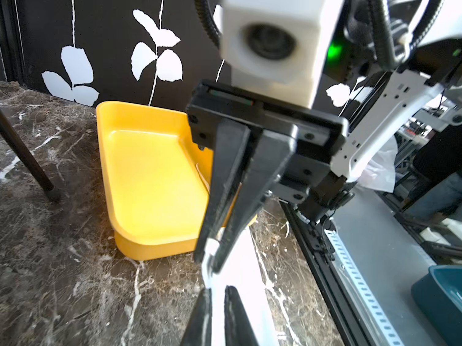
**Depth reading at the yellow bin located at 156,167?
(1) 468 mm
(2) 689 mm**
(1)

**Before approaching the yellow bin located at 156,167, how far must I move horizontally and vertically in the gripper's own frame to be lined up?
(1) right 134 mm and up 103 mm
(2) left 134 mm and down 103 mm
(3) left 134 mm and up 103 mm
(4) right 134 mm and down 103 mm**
(2)

